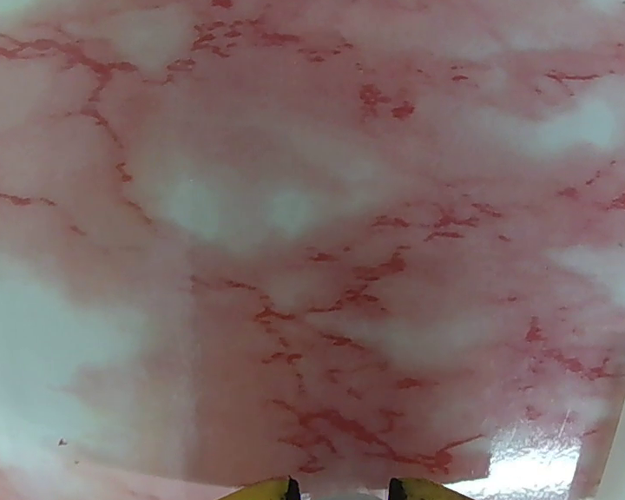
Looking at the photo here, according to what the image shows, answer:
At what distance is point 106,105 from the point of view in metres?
0.084

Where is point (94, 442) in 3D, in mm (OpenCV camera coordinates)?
(-41, 37, 101)

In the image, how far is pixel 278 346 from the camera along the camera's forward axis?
0.304 ft

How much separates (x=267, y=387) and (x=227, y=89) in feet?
0.155

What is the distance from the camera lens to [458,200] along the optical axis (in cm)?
8.4

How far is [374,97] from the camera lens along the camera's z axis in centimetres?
8.1

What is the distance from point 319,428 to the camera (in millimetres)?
96

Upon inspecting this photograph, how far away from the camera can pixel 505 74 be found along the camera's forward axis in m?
0.079

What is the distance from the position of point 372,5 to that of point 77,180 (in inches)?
2.06

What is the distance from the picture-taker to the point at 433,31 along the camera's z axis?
7.8 centimetres

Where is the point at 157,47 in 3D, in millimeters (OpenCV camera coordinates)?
(-23, -30, 81)

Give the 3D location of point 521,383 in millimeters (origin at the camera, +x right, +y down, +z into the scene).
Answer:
(34, 22, 91)

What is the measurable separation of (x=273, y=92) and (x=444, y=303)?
0.041 m

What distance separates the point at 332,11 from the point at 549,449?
8.2 centimetres

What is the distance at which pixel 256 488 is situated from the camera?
0.281ft

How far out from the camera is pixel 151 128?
0.085 meters
